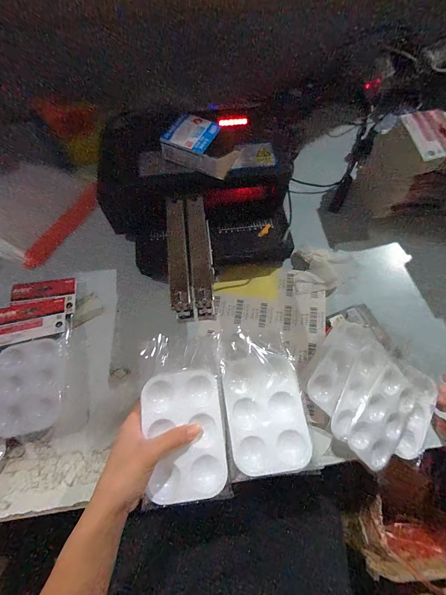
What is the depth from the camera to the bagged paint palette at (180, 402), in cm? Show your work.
Edges: (178, 337), (186, 503)
Real span across the line of sight ≈ 18.7 cm
Span in the image = √((186 − 178)² + (503 − 337)²) = 166 px
Focal length ≈ 270 px
Depth = focal length × real span / span in the image = 270 × 18.7 / 166 = 30.4 cm
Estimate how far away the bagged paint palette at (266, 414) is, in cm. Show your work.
Edges: (240, 331), (263, 476)
Real span across the line of sight ≈ 17.8 cm
Span in the image = √((263 − 240)² + (476 − 331)²) = 147 px
Depth = focal length × real span / span in the image = 270 × 17.8 / 147 = 32.7 cm
